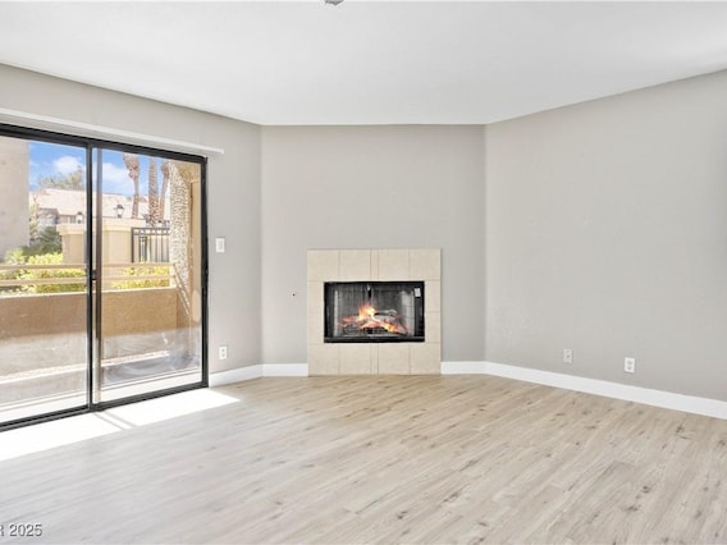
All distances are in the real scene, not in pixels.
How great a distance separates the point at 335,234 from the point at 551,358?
2.43 metres

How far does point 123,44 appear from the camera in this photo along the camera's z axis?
123 inches

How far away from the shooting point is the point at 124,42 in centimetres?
312

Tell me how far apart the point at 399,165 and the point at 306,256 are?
1344mm

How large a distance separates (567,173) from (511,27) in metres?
1.94

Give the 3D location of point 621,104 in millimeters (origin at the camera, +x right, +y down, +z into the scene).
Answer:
(2179, -1421, 4069)

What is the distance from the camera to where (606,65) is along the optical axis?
3.46m

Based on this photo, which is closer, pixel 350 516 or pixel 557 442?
pixel 350 516

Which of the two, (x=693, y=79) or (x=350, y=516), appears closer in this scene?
(x=350, y=516)

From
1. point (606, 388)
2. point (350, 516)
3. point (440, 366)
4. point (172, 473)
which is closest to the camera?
point (350, 516)

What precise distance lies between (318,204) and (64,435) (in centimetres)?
291

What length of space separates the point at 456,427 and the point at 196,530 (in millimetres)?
1862

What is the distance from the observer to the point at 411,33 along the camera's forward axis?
2.97m

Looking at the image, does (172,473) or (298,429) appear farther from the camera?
(298,429)

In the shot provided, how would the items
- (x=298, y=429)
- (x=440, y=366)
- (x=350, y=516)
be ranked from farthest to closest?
(x=440, y=366) > (x=298, y=429) > (x=350, y=516)

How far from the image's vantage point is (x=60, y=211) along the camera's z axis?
3.77 meters

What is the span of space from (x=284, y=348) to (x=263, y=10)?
325cm

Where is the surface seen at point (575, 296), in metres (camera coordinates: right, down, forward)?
(1.93, 0.22, 4.41)

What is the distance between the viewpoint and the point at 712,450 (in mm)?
2958

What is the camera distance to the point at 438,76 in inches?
144

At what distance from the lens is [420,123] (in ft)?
16.2

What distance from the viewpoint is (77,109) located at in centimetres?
381

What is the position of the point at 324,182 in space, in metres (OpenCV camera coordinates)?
(-0.40, -0.93, 5.05)
